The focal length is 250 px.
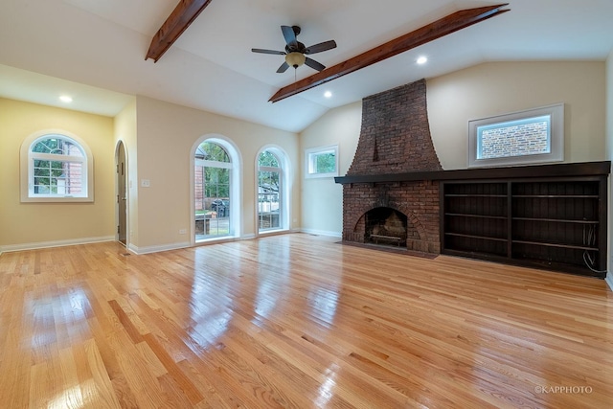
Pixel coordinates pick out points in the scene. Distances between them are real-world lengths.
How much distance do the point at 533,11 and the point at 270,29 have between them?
3.15 metres

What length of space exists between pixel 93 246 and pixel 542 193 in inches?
327

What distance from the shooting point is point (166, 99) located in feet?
16.2

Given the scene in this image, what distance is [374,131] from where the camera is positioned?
5.64 metres

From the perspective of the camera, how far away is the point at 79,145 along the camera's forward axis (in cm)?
562

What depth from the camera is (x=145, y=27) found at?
3506 mm

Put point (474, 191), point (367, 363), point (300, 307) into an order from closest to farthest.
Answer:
point (367, 363)
point (300, 307)
point (474, 191)

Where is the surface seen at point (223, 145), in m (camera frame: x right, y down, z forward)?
(-1.98, -1.42, 6.09)

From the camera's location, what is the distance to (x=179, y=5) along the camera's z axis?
2979 millimetres

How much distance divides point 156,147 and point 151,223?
1.46m

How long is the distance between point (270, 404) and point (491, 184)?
15.4 feet

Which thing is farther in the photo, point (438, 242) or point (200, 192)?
point (200, 192)

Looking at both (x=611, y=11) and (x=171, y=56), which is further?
(x=171, y=56)

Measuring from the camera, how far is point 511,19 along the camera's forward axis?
313cm

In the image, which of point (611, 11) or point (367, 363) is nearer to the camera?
point (367, 363)

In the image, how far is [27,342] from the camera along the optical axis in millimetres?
1857

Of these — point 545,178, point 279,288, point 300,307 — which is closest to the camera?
point 300,307

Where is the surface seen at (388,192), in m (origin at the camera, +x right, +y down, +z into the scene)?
(1.71, -0.26, 5.31)

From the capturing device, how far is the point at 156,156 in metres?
4.91

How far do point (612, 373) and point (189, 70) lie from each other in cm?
589

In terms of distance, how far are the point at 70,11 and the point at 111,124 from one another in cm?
343

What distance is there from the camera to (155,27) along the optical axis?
11.5 feet

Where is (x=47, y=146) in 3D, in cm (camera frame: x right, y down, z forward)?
(-542, -122, 532)
